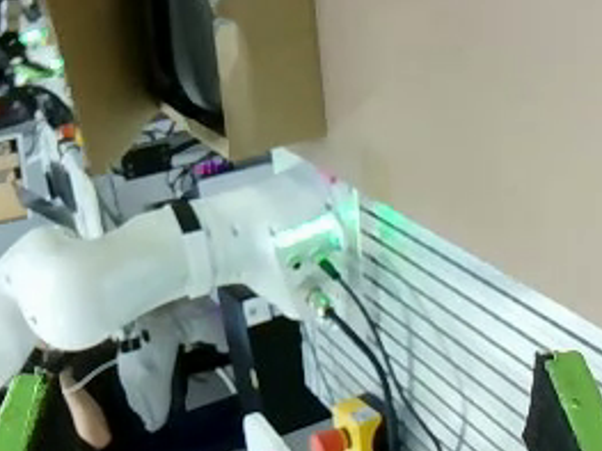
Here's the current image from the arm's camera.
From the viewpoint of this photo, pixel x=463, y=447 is 34.8 inches away.
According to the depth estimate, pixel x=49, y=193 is 132.7 inches from the camera.
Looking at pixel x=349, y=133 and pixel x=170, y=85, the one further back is pixel x=170, y=85.
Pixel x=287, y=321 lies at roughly 103.2 inches from the camera.
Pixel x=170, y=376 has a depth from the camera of 126.0 inches.
